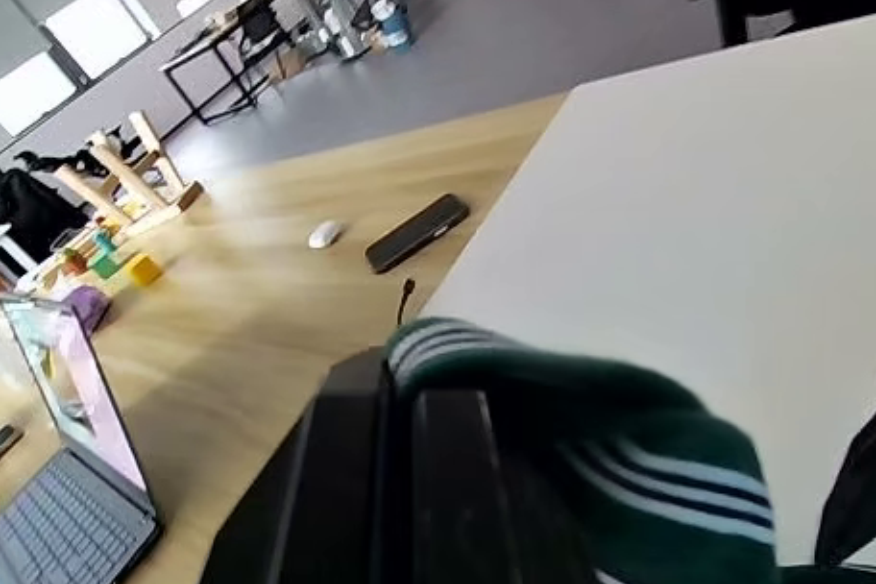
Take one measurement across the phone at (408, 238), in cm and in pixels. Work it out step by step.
Actual span ≈ 13.7 cm
Opposite edges: (369, 265), (462, 202)
Apparent span = √((462 - 369)² + (265 - 202)²) = 112 px
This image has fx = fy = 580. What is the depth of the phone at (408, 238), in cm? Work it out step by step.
Depth = focal length · actual span / apparent span = 580 · 13.7 / 112 = 70.9 cm
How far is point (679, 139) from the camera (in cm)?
58.6
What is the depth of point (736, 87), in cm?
60.0
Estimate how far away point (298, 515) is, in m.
0.065
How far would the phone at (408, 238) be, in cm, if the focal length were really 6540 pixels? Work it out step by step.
Depth = focal length · actual span / apparent span = 6540 · 13.7 / 112 = 800.0 cm
